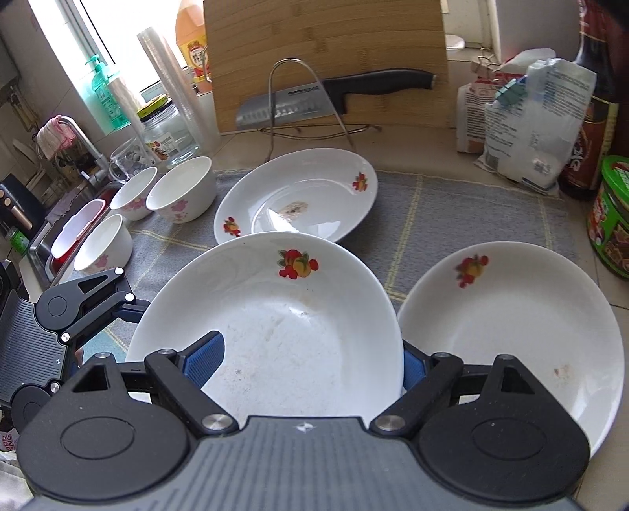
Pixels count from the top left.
Distance of the bench at (412, 160) from camera < 67 centimeters? Reply YES or NO.

YES.

I need to know if the plate at (274, 314) is closer than 9.6 centimeters to the camera. Reply YES or NO.

NO.

does the camera sit more than 8 centimeters from point (271, 249)
Reply YES or NO.

YES.

Estimate the camera's range to point (229, 102). In cm, please.

39.6 centimeters.

Tell me how far into the scene point (517, 381) sits, measured from the camera. In cm, please.

6.8 centimeters.

